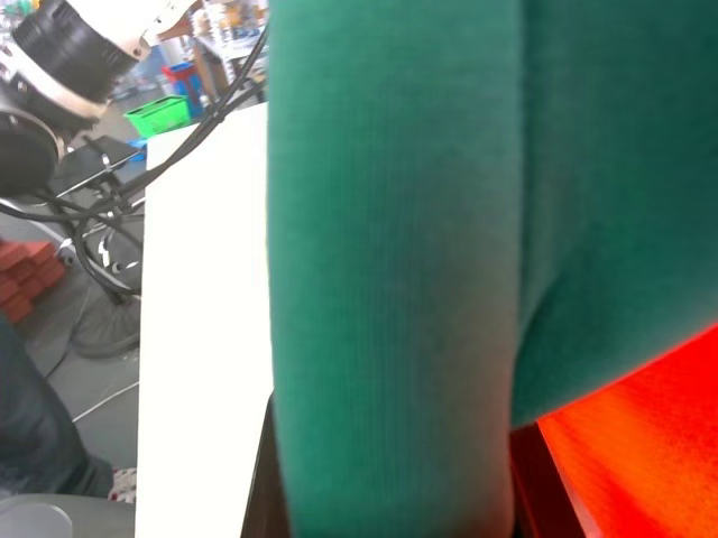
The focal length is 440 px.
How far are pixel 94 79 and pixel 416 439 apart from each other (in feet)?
0.951

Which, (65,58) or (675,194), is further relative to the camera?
(65,58)

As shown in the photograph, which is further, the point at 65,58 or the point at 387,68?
the point at 65,58

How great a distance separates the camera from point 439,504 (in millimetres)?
57

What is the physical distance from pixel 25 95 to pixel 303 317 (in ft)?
0.930

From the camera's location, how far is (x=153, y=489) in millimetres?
218

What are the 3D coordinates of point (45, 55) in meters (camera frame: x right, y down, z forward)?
(-0.170, -0.118, 0.242)

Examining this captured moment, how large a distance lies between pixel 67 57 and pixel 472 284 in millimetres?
284

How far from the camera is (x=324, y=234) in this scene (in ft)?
0.168

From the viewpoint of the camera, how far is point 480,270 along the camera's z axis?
0.053m

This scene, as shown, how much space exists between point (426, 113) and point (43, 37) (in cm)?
28.2

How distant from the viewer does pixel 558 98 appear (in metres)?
0.054

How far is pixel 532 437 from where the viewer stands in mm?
65

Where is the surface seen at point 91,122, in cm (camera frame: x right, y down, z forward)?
(-16.5, -9.3, 27.7)

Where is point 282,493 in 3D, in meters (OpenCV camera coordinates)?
(-0.010, 0.031, 0.061)

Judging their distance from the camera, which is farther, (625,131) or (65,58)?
(65,58)

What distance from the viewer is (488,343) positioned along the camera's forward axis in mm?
56

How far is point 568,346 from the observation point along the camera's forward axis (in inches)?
2.60

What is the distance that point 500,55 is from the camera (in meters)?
0.049

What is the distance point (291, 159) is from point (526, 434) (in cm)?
5.2

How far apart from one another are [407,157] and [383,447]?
35mm
